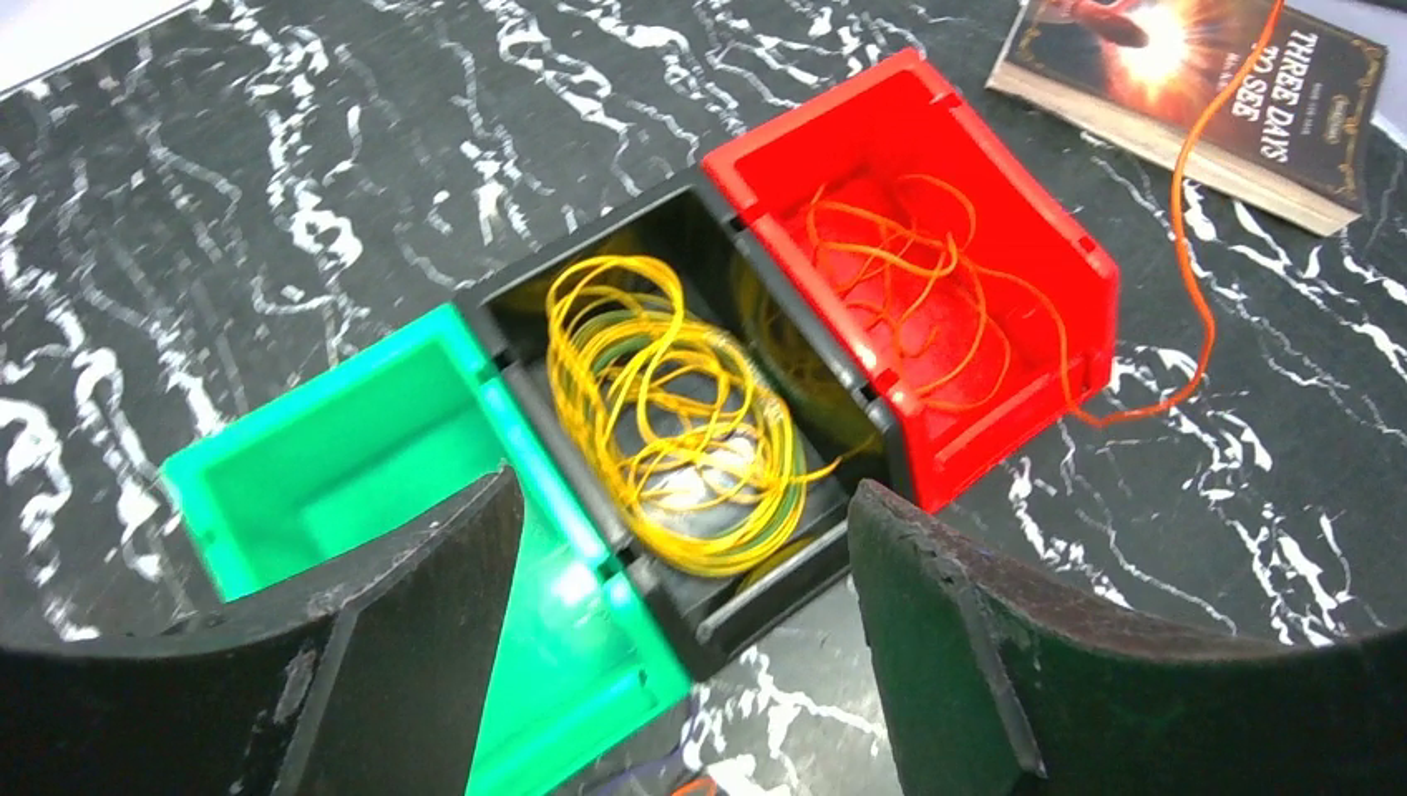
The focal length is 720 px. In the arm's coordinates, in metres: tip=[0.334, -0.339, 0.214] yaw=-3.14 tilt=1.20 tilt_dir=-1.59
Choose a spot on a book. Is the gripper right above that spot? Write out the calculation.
Book: pixel (1125, 65)
Spot straight below the gripper: (661, 571)
Offset right in the image: about 0.265 m
Offset up in the image: about 0.289 m
Image right, in the arm's axes = (cos(yaw), sin(yaw)) = (cos(-3.14), sin(-3.14)) = (-1.000, -0.002)
Image up, in the arm's axes = (-sin(yaw), cos(yaw)) = (0.002, -1.000)
Move = offset right * image right + offset up * image up = 0.265 * (-1.000, -0.002) + 0.289 * (0.002, -1.000) = (-0.264, -0.290) m
Goal = tip + move = (0.334, -0.339) + (-0.264, -0.290) = (0.070, -0.629) m
Length of the move = sqrt((-0.264)^2 + (-0.290)^2) = 0.392 m
Lined up (within 0.02 m)? 0.392 >= 0.02, so no
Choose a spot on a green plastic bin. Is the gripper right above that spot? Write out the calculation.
Green plastic bin: pixel (344, 456)
Spot straight below the gripper: (661, 571)
Offset right in the image: about -0.142 m
Offset up in the image: about 0.046 m
Image right, in the arm's axes = (cos(yaw), sin(yaw)) = (cos(-3.14), sin(-3.14)) = (-1.000, -0.002)
Image up, in the arm's axes = (-sin(yaw), cos(yaw)) = (0.002, -1.000)
Move = offset right * image right + offset up * image up = -0.142 * (-1.000, -0.002) + 0.046 * (0.002, -1.000) = (0.142, -0.046) m
Goal = tip + move = (0.334, -0.339) + (0.142, -0.046) = (0.476, -0.385) m
Length of the move = sqrt(0.142^2 + (-0.046)^2) = 0.149 m
Lined up (within 0.02 m)? 0.149 >= 0.02, so no
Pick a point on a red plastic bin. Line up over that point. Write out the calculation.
Red plastic bin: pixel (891, 128)
Spot straight below the gripper: (661, 571)
Offset right in the image: about 0.111 m
Offset up in the image: about 0.216 m
Image right, in the arm's axes = (cos(yaw), sin(yaw)) = (cos(-3.14), sin(-3.14)) = (-1.000, -0.002)
Image up, in the arm's axes = (-sin(yaw), cos(yaw)) = (0.002, -1.000)
Move = offset right * image right + offset up * image up = 0.111 * (-1.000, -0.002) + 0.216 * (0.002, -1.000) = (-0.111, -0.216) m
Goal = tip + move = (0.334, -0.339) + (-0.111, -0.216) = (0.223, -0.555) m
Length of the move = sqrt((-0.111)^2 + (-0.216)^2) = 0.243 m
Lined up before the move (within 0.02 m)? 0.243 >= 0.02, so no
